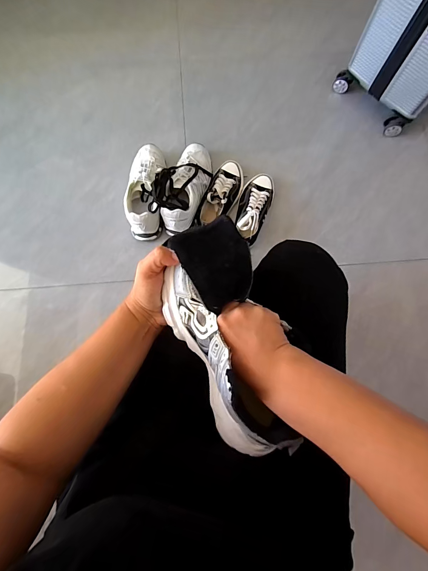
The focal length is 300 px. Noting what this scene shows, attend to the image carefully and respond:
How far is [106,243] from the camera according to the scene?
843 mm

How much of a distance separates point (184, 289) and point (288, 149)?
0.826 m

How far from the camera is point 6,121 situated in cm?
97.6

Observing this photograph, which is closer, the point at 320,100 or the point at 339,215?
the point at 339,215

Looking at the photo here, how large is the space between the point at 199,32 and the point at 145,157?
0.639 meters

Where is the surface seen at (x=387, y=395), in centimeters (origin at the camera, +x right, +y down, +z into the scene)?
(45.8, 28.5, 81.0)

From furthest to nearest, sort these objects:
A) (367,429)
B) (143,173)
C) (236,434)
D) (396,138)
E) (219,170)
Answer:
(396,138) → (219,170) → (143,173) → (236,434) → (367,429)

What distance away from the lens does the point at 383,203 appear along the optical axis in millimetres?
905

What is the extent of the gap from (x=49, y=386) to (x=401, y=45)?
43.95 inches

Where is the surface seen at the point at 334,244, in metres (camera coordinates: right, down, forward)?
(0.352, -0.124, 0.864)

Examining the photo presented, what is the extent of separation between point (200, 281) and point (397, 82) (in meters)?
0.986

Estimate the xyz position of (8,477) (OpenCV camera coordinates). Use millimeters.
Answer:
(-181, 167, 278)

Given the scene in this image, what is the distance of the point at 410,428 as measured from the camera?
251 millimetres

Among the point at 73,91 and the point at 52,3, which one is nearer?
the point at 73,91

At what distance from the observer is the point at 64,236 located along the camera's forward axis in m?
0.859

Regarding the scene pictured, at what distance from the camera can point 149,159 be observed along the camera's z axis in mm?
835

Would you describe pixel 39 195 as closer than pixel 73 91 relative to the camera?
Yes

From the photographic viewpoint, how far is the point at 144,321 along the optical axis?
355 millimetres

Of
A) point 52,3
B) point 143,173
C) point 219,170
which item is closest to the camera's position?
point 143,173

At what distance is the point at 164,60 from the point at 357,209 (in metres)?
0.872

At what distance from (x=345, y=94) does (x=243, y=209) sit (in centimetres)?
61.8

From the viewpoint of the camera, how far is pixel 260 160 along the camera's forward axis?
3.123 feet

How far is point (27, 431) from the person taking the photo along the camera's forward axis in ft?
0.945
